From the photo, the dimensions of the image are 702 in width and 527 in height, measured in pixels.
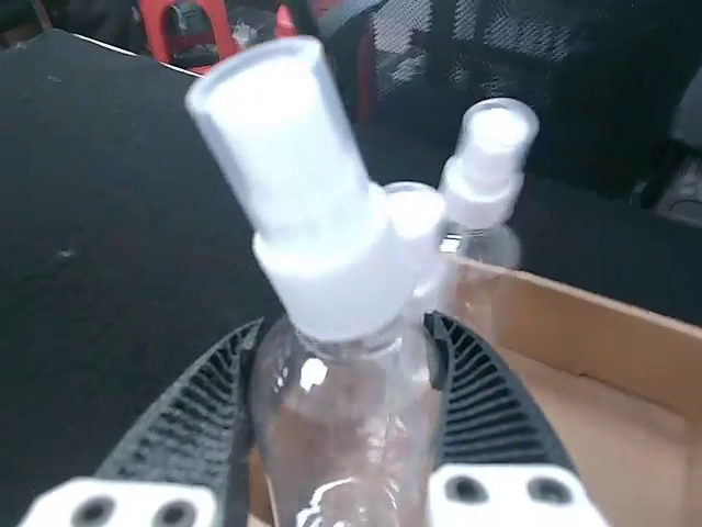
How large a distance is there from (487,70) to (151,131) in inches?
12.52

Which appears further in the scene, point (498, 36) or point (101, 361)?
point (498, 36)

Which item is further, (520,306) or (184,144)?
(184,144)

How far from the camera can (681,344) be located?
20.5 centimetres

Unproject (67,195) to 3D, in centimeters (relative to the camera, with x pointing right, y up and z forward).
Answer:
(-19.6, 4.4, 35.2)

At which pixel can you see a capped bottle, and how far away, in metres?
(483, 165), 0.145 metres

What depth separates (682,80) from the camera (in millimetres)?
406

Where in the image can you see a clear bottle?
[329,440]

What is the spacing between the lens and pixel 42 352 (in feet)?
0.876

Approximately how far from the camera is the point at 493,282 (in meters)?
0.185

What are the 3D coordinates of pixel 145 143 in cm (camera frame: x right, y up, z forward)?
(-15.6, 9.0, 39.0)

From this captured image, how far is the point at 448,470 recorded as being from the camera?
81 mm

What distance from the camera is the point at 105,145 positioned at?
0.390 m

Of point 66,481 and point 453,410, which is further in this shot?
point 66,481

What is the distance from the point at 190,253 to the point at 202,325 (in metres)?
0.057

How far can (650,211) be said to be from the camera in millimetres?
316

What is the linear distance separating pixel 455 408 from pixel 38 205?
0.351 meters

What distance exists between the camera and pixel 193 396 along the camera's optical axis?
0.098m

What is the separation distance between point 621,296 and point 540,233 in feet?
0.193
